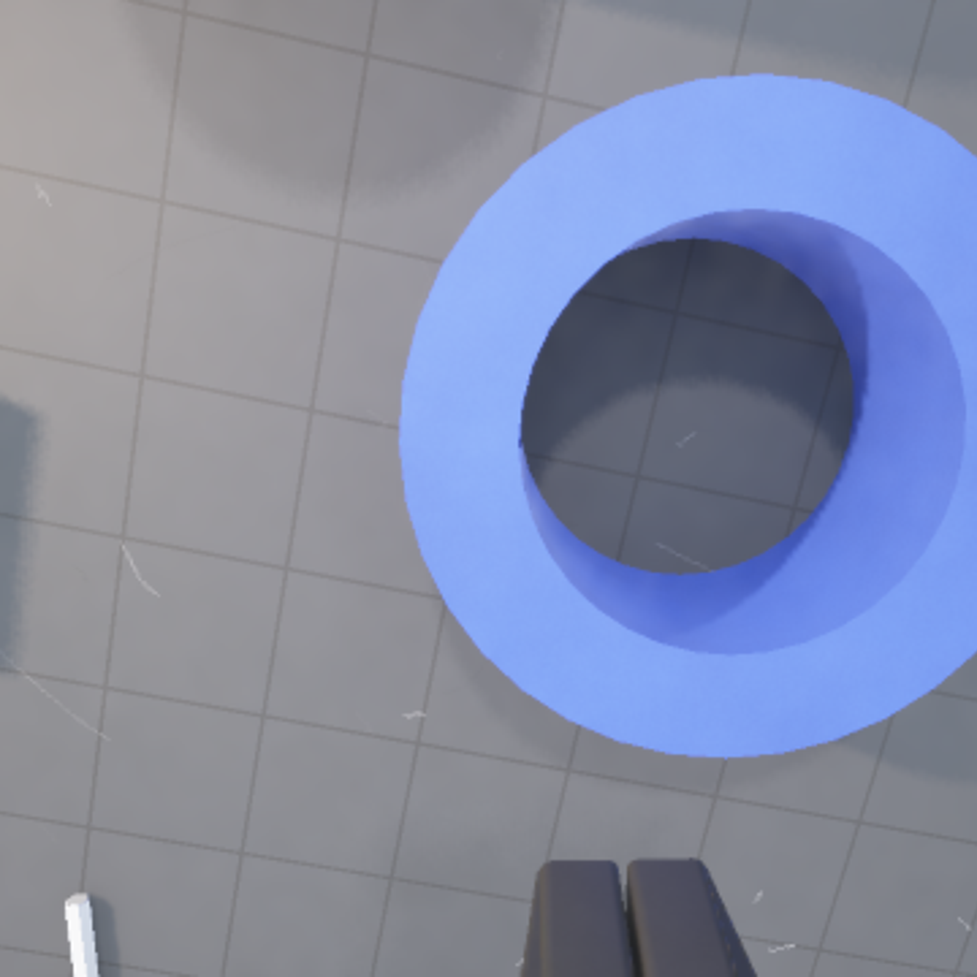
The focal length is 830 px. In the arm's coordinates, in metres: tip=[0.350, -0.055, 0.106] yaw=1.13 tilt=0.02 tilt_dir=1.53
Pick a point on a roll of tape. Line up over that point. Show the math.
Roll of tape: pixel (902, 489)
Going straight down, the gripper lands at: (576, 648)
Error right in the image ≈ 0.061 m
Error up in the image ≈ 0.043 m
Image right, in the arm's axes = (cos(yaw), sin(yaw)) = (cos(1.13), sin(1.13)) = (0.427, 0.904)
Image up, in the arm's axes = (-sin(yaw), cos(yaw)) = (-0.904, 0.427)
Move = error right × image right + error up × image up = 0.061 × (0.427, 0.904) + 0.043 × (-0.904, 0.427) = (-0.013, 0.074) m
Target = tip + move = (0.350, -0.055) + (-0.013, 0.074) = (0.337, 0.019) m
Length of the move = √((-0.013)² + 0.074²) = 0.075 m
Lined up before the move (within 0.02 m)? 0.075 ≥ 0.02, so no
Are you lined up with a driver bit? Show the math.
Driver bit: pixel (82, 934)
Going straight down, the gripper lands at: (576, 648)
Error right in the image ≈ -0.122 m
Error up in the image ≈ -0.069 m
Image right, in the arm's axes = (cos(yaw), sin(yaw)) = (cos(1.13), sin(1.13)) = (0.427, 0.904)
Image up, in the arm's axes = (-sin(yaw), cos(yaw)) = (-0.904, 0.427)
Move = error right × image right + error up × image up = -0.122 × (0.427, 0.904) + (-0.069) × (-0.904, 0.427) = (0.010, -0.140) m
Target = tip + move = (0.350, -0.055) + (0.010, -0.140) = (0.360, -0.195) m
Length of the move = √(0.010² + (-0.140)²) = 0.140 m
Lined up (within 0.02 m)? 0.140 ≥ 0.02, so no
